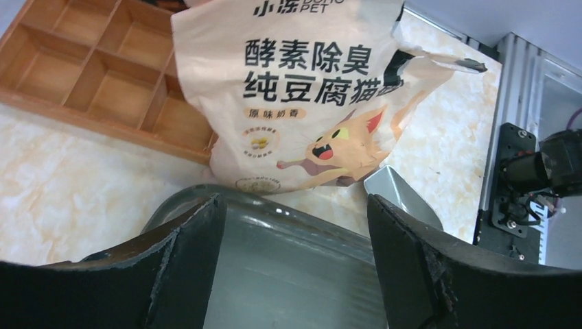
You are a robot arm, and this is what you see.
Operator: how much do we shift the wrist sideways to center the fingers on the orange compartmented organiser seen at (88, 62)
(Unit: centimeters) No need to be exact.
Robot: Left by 25 cm.
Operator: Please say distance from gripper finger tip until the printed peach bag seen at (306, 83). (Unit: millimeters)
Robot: 132 mm.
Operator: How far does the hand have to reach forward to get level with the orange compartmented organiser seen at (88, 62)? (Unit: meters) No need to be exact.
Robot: 0.24 m.
